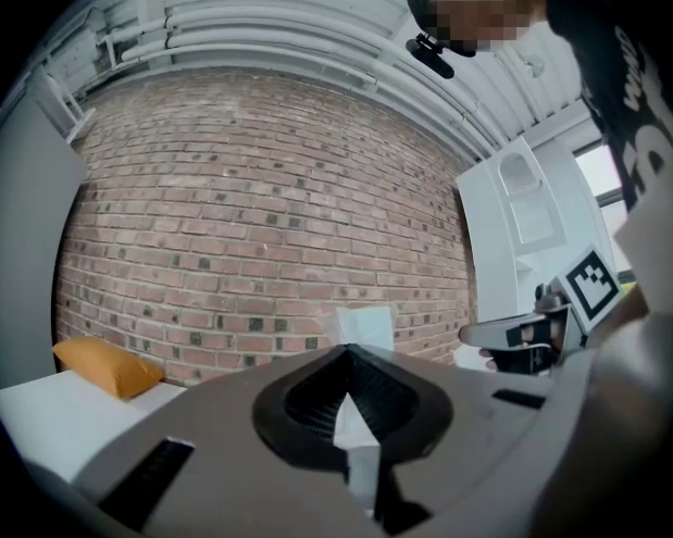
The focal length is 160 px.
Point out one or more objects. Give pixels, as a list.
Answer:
- package (364,327)

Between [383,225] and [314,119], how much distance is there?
0.689 meters

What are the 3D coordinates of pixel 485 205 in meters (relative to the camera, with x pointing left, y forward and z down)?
(-0.925, 0.765, -0.392)

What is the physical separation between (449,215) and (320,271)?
94.6cm

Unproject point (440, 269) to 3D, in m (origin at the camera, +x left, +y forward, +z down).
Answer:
(-0.562, 0.792, 0.001)

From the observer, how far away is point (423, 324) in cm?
69.1

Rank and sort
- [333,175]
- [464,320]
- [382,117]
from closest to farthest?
[333,175], [464,320], [382,117]

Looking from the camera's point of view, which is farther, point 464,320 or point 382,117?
point 382,117

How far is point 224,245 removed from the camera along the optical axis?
47.3 cm

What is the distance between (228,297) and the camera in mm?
455

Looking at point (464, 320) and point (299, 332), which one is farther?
point (464, 320)

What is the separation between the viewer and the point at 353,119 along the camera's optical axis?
79.0 cm

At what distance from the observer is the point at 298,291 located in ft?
1.744

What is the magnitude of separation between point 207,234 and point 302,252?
331mm

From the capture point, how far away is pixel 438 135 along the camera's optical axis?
116.9 centimetres

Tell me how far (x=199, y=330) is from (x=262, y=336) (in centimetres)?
20.1

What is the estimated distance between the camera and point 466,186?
884 millimetres

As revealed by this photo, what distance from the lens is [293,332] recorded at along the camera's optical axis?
504 mm
